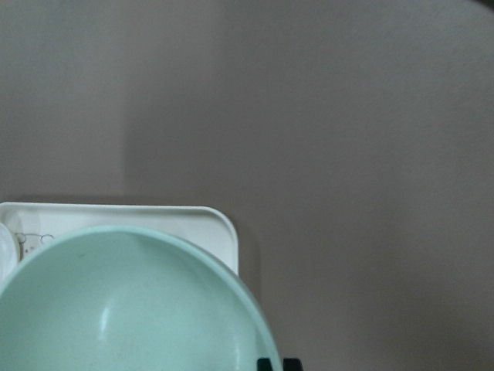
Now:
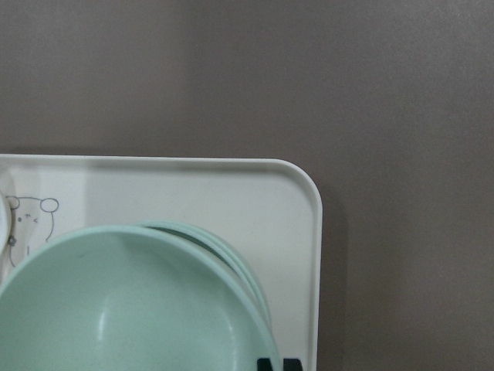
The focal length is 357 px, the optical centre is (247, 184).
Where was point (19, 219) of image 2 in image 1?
[26, 251]
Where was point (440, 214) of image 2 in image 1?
[323, 247]
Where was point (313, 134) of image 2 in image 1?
[234, 187]
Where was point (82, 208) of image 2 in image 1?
hidden
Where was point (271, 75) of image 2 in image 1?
[203, 142]
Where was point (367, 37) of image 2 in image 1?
[269, 114]
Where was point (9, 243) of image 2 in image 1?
hidden
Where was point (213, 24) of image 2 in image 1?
[161, 103]
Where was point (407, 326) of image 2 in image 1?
[303, 331]
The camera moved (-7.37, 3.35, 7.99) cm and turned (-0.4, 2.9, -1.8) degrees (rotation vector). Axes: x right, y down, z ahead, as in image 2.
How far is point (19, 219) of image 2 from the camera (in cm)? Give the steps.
Match in image 1: (26, 251)
Lens distortion: small
Corrected for the turn = (26, 251) rotated by (0.4, -2.9, 1.8) degrees = (-2, 243)
Shift in y = 243 − 219 = 24 px
Pixels from centre = 243 − 184 = 59 px
Depth = (focal length × move down − pixels from centre × move ahead) / shift = (357 × 3.35 − 59 × 7.99) / 24 = (1195.95 − 471.41) / 24 = 724.54 / 24 = 30.2 cm
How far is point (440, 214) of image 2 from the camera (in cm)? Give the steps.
Match in image 1: (323, 247)
Lens distortion: small
Corrected for the turn = (323, 247) rotated by (0.4, -2.9, 1.8) degrees = (302, 246)
Shift in x = 302 − 440 = -138 px
Pixels from centre = 302 − 247 = 55 px
Depth = (focal length × move right − pixels from centre × move ahead) / shift = (357 × (-7.37) − 55 × 7.99) / (-138) = (-2631.09 − 439.45) / (-138) = -3070.54 / (-138) = 22.3 cm
